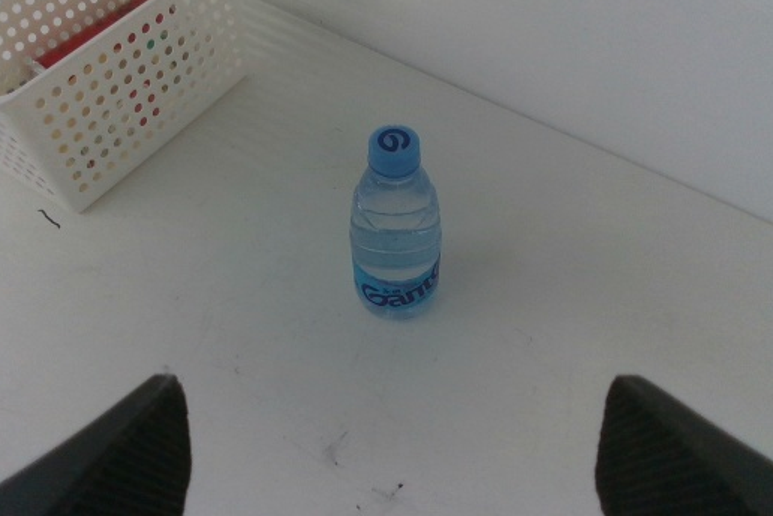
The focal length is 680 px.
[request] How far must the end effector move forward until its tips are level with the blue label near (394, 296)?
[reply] about 34.7 cm
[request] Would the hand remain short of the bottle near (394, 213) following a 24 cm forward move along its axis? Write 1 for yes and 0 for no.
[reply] 1
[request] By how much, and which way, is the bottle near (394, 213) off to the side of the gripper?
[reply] 1.8 cm right
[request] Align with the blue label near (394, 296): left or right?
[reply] right
